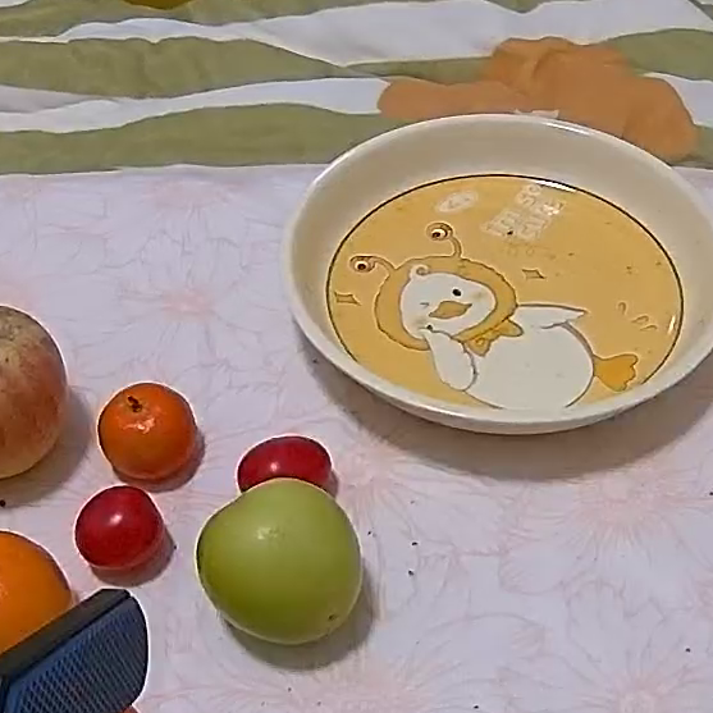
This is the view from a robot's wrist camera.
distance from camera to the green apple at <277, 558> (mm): 297
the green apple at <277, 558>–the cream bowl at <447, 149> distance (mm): 252
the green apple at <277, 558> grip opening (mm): 53
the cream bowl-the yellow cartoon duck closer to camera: yellow cartoon duck
